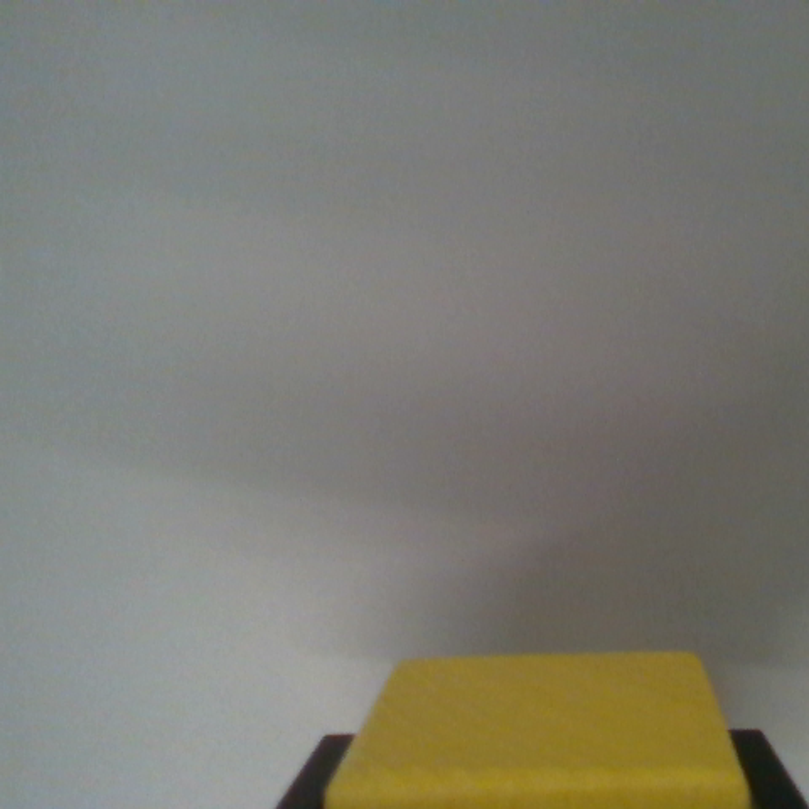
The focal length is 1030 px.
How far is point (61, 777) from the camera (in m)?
0.17
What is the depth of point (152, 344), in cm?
16.6
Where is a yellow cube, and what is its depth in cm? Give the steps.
Pixel: (530, 732)
Endpoints: (361, 730), (727, 730)
Size in pixels = 727 - 361 = 366 px
True size: about 4.3 cm
Distance from the camera = focal length * true size / size in pixels = 1030 * 4.3 / 366 = 12.1 cm
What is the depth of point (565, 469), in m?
0.17
